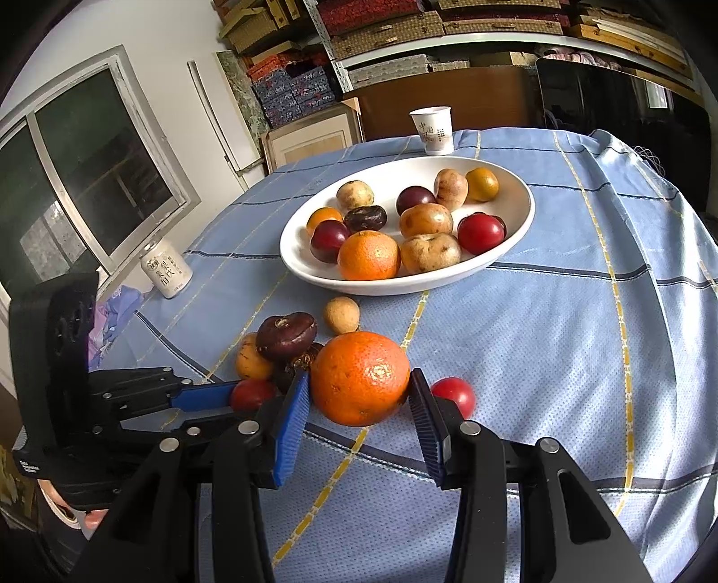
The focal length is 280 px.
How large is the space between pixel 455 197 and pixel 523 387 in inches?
7.35

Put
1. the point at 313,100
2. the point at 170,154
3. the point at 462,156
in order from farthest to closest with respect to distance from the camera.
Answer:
the point at 313,100, the point at 170,154, the point at 462,156

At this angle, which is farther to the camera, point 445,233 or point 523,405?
point 445,233

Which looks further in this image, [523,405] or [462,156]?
[462,156]

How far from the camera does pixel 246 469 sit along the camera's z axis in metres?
0.058

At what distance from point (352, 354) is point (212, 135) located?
1664 millimetres

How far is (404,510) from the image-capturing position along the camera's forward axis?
11.2 cm

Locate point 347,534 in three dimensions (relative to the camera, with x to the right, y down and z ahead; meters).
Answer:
(-0.007, 0.120, 0.109)

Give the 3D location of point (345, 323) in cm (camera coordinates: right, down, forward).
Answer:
(-1.1, 1.2, 19.5)

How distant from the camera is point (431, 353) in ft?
0.579

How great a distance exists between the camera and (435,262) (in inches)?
7.10

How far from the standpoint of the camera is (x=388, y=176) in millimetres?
346

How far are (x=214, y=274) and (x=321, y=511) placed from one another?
35.6 centimetres

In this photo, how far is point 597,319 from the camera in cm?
14.2

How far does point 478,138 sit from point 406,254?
419 millimetres

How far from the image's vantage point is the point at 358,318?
203 millimetres

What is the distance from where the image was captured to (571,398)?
0.391 ft

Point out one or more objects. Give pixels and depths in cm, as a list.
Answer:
- blue cloth (561, 337): 14.7 cm
